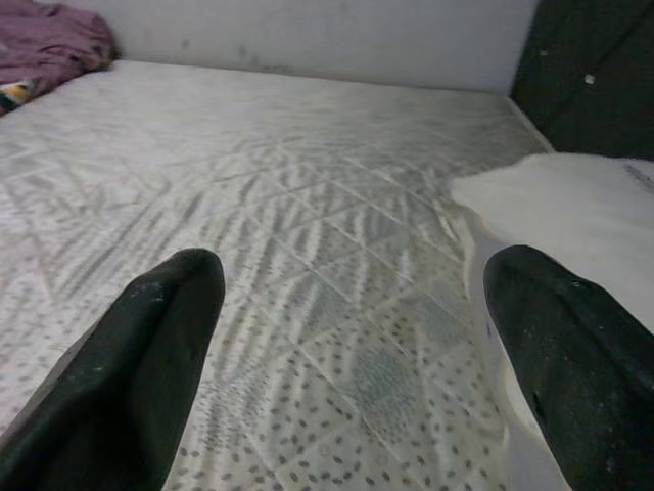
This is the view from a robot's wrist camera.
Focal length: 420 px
the spot at pixel (275, 140) vs the spot at pixel (519, 124) nearer: The spot at pixel (275, 140).
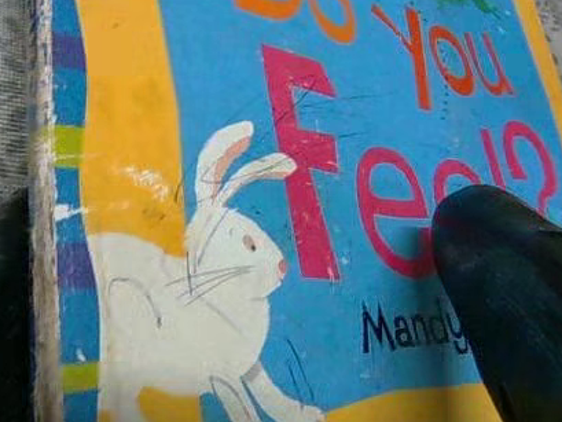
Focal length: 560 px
the spot at pixel (58, 58) vs the spot at pixel (368, 342) nearer: The spot at pixel (58, 58).
